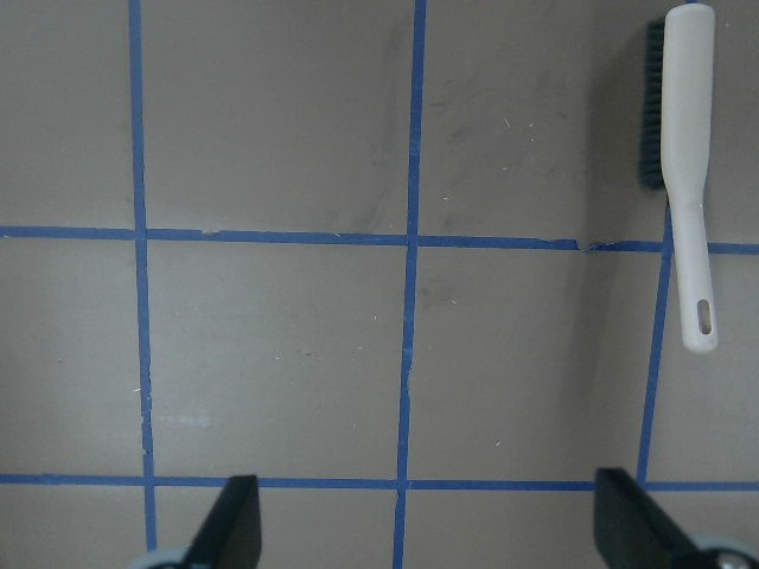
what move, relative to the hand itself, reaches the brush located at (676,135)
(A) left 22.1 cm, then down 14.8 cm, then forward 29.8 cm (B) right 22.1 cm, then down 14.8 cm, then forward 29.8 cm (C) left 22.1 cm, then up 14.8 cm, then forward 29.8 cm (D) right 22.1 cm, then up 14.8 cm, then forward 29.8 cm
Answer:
D
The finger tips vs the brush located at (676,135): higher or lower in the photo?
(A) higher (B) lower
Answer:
B
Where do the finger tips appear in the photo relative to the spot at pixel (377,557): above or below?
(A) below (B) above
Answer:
B
